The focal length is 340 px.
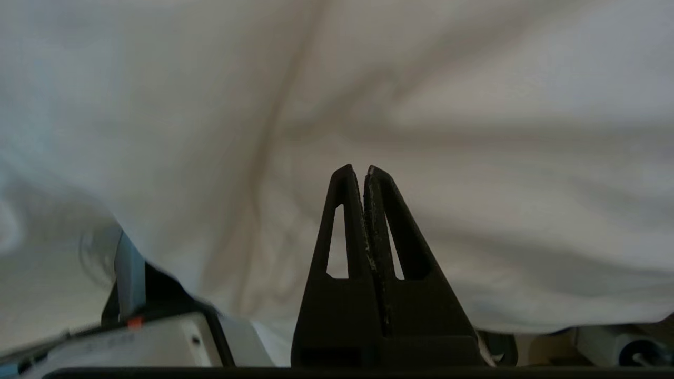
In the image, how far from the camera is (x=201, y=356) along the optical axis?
374mm

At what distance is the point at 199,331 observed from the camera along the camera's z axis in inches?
15.11

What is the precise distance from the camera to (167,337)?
0.371 metres
